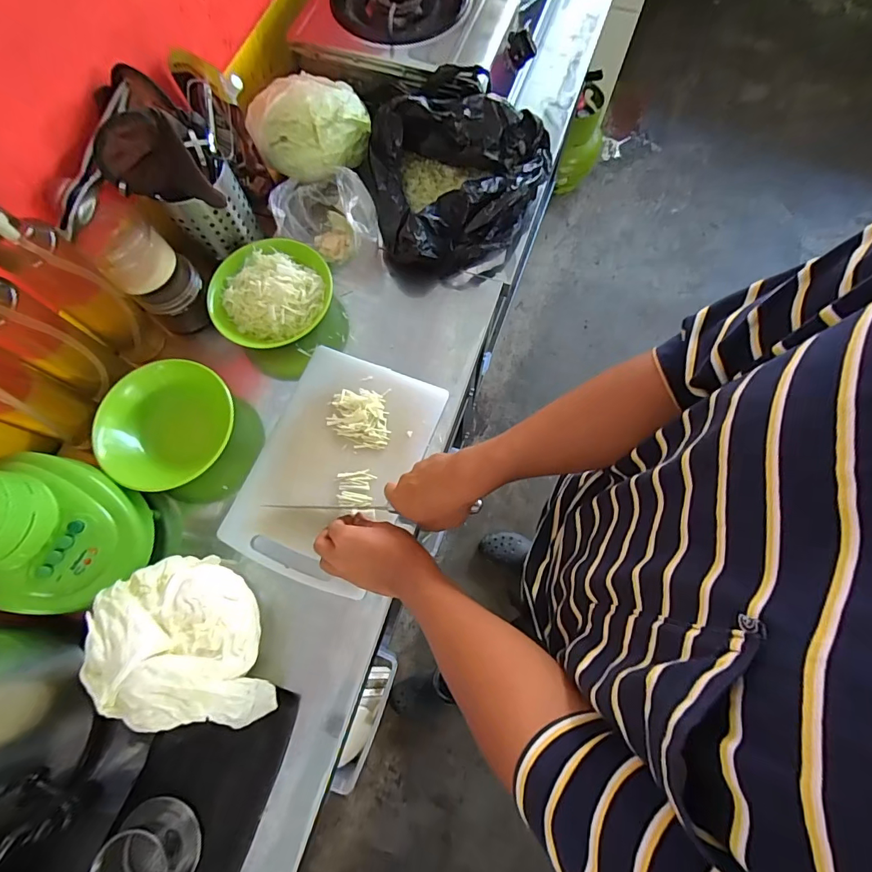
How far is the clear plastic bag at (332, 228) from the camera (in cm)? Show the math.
Endpoints: (274, 222), (377, 222)
Actual size: about 15.4 cm
Size in pixels = 377 - 274 = 103 px
Focal length: about 450 px
Distance = focal length * actual size / size in pixels = 450 * 15.4 / 103 = 67.3 cm
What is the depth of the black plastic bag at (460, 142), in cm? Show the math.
Endpoints: (447, 64), (446, 279)
Actual size: about 32.0 cm
Size in pixels = sqrt((447 - 446)^2 + (279 - 64)^2) = 215 px
Distance = focal length * actual size / size in pixels = 450 * 32.0 / 215 = 67.0 cm
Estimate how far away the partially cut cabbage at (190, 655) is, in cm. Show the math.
Endpoints: (81, 684), (272, 684)
Actual size: about 20.9 cm
Size in pixels = 272 - 81 = 191 px
Distance = focal length * actual size / size in pixels = 450 * 20.9 / 191 = 49.2 cm
